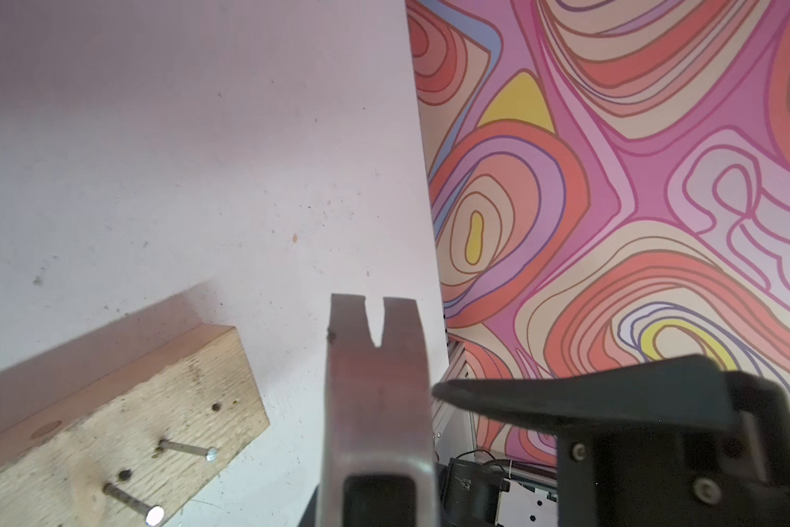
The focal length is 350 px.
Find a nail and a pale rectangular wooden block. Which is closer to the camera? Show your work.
Nail: pixel (209, 452), depth ≈ 21.4 cm
Pale rectangular wooden block: pixel (40, 500), depth ≈ 15.6 cm
Compare the depths: 15.6 < 21.4
Closer to the camera: pale rectangular wooden block
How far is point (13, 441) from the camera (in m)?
0.162
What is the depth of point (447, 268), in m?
0.692
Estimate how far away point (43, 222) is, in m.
0.183
